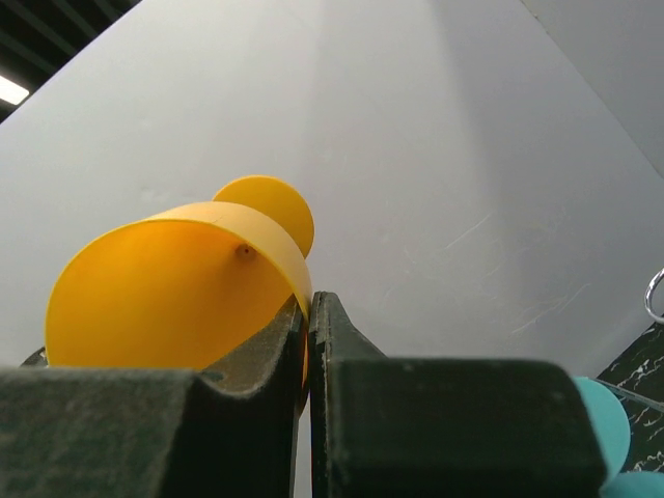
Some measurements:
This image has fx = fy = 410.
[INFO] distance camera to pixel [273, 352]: 9 cm.
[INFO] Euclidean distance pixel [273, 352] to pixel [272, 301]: 11 cm.
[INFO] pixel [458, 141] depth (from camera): 66 cm.
